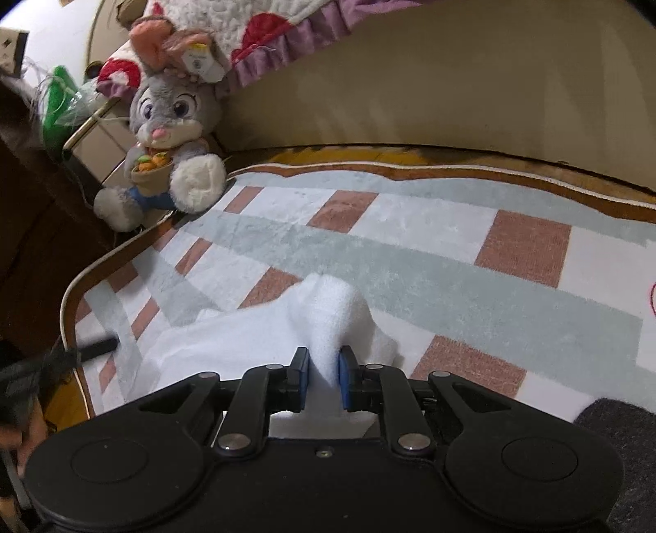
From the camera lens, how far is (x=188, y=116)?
1.676 ft

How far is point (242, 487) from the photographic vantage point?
0.045m

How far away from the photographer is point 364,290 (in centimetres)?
25.3

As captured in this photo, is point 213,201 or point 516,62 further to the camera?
point 213,201

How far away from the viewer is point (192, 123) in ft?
1.708

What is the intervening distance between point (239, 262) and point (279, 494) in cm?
36.0

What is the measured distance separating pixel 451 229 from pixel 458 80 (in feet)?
0.538

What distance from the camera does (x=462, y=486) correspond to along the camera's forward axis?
0.138 feet

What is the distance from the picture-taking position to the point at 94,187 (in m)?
0.634

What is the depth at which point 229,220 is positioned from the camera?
48.6 centimetres

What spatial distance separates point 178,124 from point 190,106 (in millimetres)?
47

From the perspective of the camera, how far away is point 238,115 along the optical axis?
1.881 ft

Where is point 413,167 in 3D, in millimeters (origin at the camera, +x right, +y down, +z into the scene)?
(106, -138, 328)

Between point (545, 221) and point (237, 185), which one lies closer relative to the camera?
point (545, 221)

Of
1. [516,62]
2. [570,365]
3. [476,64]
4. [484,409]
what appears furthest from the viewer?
[476,64]

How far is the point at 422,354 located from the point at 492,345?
4.7 cm

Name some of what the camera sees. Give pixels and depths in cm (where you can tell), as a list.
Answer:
- checked blanket (451,262): 22.5 cm
- white fleecy garment (254,340)

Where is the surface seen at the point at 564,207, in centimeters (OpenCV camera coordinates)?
(20.7, -6.7, 19.4)
